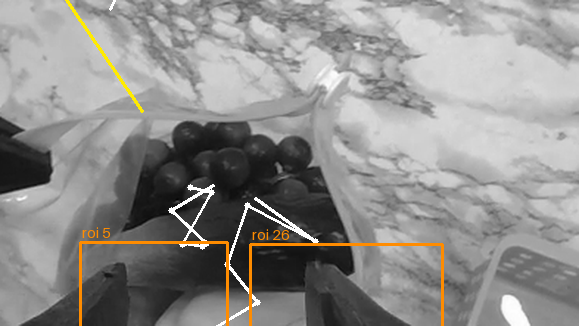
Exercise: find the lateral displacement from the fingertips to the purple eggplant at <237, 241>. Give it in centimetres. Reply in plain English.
Roughly 0.5 centimetres to the right for the purple eggplant at <237, 241>.
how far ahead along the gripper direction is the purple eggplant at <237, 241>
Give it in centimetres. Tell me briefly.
7.1 centimetres in the pointing direction.
